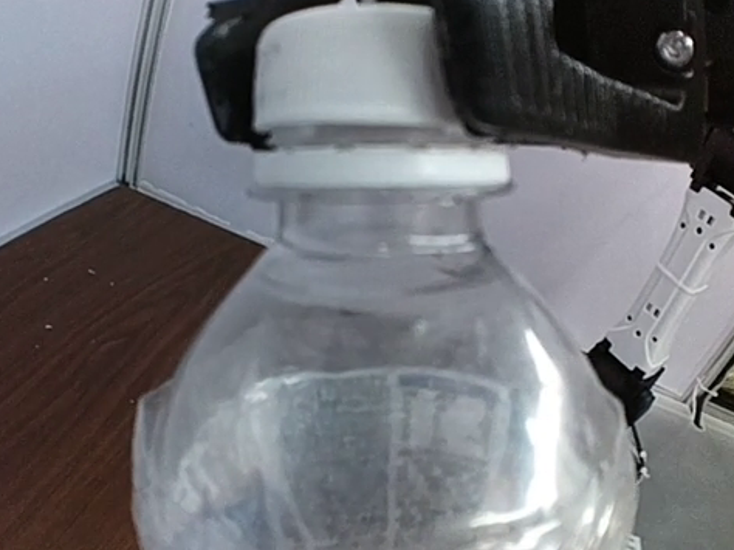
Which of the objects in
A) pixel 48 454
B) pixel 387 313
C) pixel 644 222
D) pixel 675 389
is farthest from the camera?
pixel 675 389

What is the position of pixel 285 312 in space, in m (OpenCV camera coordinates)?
(-0.010, 0.005, 0.065)

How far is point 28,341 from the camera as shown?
45.0cm

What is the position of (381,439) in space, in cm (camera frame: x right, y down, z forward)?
(0.2, 1.9, 5.7)

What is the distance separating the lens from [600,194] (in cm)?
67.1

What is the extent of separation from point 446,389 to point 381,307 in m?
0.013

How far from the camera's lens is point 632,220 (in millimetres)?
673

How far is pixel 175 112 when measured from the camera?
0.768 m

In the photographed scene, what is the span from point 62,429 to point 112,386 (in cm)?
7.2

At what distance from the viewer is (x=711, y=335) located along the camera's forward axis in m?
0.677

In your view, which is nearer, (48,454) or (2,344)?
(48,454)

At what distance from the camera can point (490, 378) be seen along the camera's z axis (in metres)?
0.062

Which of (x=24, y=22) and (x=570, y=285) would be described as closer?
(x=24, y=22)

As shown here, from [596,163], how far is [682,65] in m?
0.640

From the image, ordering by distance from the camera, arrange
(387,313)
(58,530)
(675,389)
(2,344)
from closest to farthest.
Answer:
(387,313), (58,530), (2,344), (675,389)

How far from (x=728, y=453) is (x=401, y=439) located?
2.799 feet

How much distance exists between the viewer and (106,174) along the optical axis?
778 millimetres

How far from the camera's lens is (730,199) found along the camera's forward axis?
37.5cm

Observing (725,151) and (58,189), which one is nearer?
(725,151)

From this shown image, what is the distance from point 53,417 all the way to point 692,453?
0.793 meters

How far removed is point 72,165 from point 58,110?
10.1cm

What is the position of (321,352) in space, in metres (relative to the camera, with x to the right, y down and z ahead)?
(-0.005, 0.009, 0.061)

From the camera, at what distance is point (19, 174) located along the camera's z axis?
578mm
